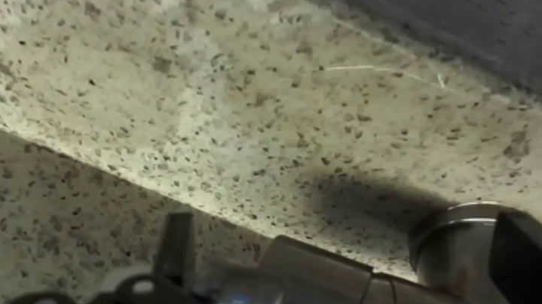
- proximity winner the spot at 59,156 vs the spot at 40,25: The spot at 40,25.
